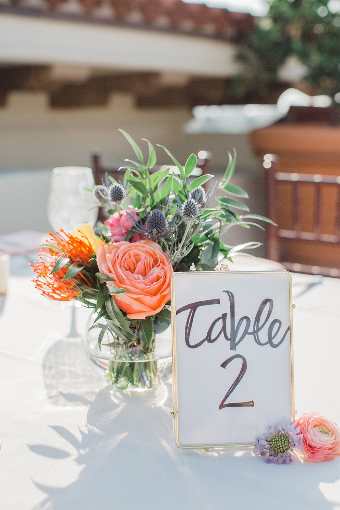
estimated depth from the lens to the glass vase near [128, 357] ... 35.2 inches
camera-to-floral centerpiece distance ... 32.8 inches
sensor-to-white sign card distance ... 31.6 inches
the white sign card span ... 7.0 inches
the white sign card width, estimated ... 4.8 inches
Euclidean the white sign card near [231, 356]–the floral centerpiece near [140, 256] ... 5.6 inches
